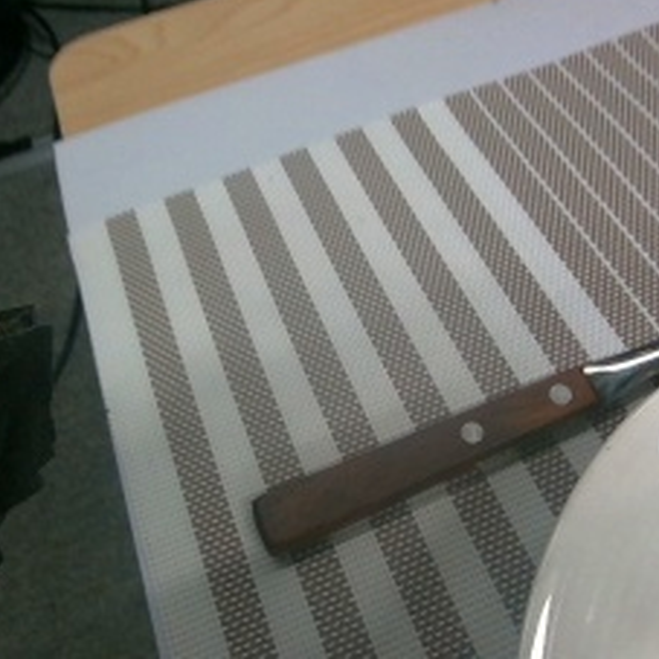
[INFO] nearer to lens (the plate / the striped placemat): The plate.
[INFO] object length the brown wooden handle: 98 millimeters.
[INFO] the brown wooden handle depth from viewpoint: 165 millimeters.
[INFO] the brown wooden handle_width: 13 millimeters.
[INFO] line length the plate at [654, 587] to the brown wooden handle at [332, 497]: 74 millimeters.
